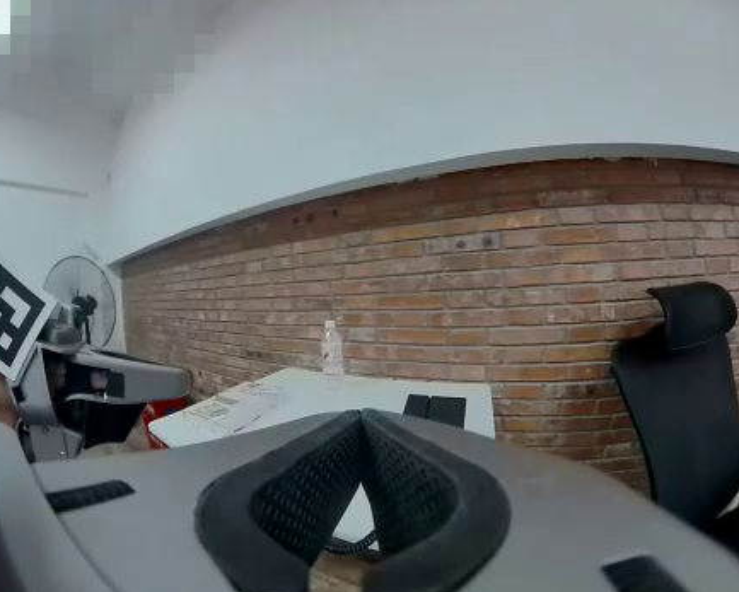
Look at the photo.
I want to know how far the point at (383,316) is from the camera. 36 inches
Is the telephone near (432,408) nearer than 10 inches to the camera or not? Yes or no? No
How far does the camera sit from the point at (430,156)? 27 inches
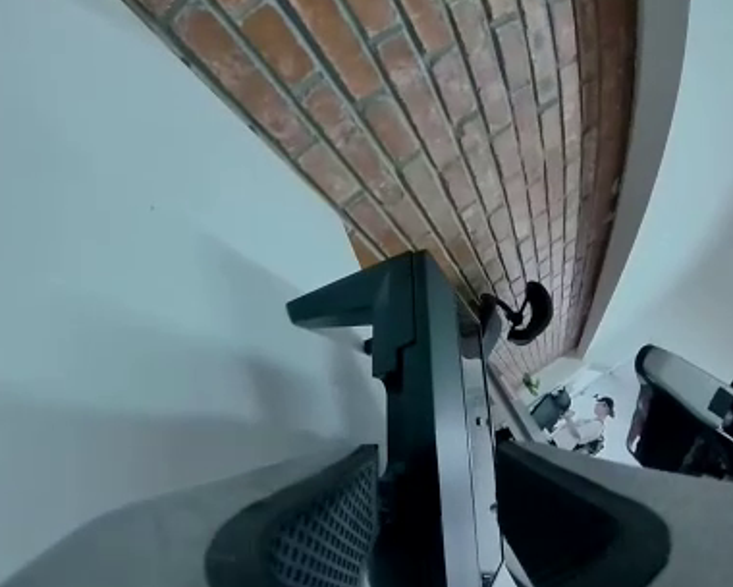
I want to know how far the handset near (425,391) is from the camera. 5 inches
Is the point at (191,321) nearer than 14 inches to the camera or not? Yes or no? Yes
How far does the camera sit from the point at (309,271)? 11 inches
